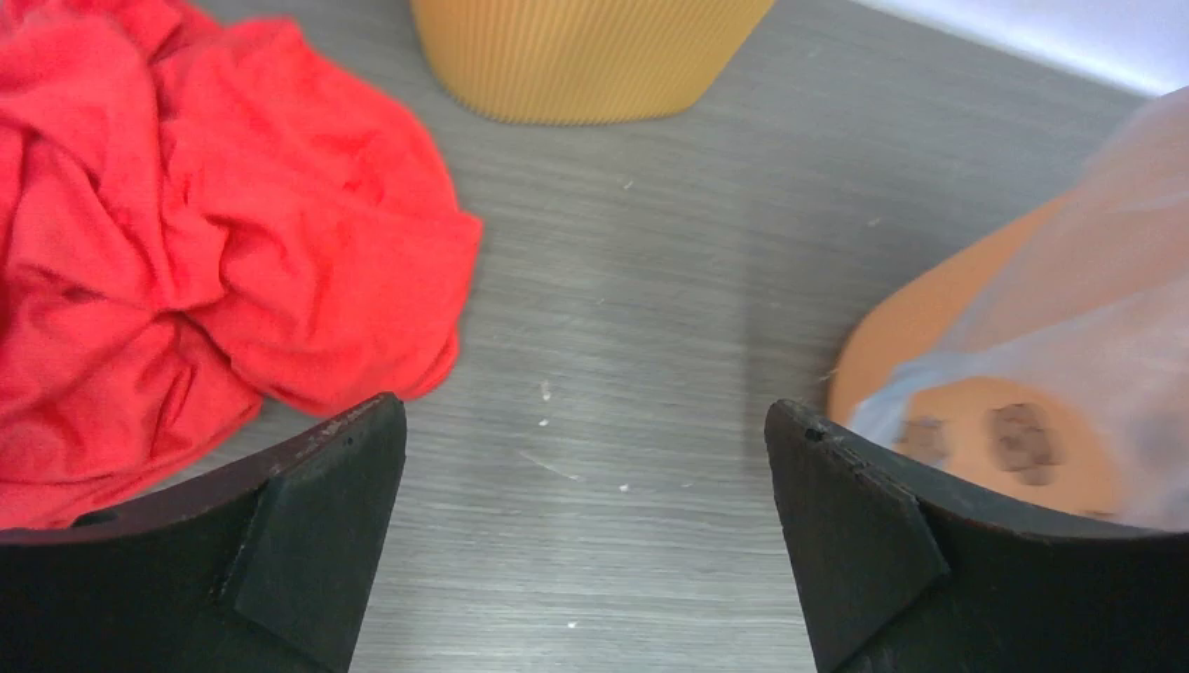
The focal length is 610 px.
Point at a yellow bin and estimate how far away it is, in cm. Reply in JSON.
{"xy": [543, 62], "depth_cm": 32.2}
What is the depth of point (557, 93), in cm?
34.9
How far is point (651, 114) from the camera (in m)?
0.40
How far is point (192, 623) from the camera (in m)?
0.07
